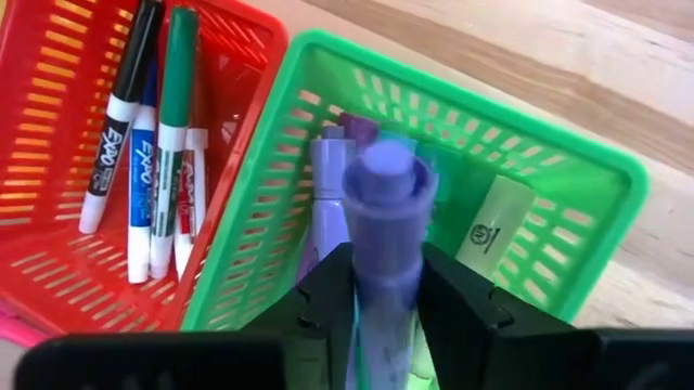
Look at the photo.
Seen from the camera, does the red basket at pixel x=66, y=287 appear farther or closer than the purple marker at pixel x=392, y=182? farther
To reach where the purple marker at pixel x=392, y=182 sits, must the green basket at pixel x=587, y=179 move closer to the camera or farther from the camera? closer
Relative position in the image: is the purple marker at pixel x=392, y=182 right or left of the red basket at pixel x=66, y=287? right
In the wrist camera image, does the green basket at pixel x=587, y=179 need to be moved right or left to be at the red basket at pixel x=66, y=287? left
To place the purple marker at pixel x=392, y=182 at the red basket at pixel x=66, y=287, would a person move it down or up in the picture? down
